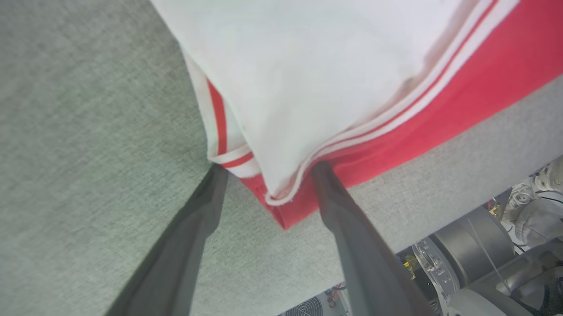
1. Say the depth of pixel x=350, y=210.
It's 73 mm away.
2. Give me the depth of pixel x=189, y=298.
66 mm.
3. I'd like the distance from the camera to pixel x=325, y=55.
71 mm.
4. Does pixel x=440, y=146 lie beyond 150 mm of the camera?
No.
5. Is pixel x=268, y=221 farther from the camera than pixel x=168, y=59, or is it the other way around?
pixel x=268, y=221
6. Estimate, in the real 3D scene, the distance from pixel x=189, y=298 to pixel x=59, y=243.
Approximately 80 mm.
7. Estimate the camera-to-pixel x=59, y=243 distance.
About 94 mm from the camera.
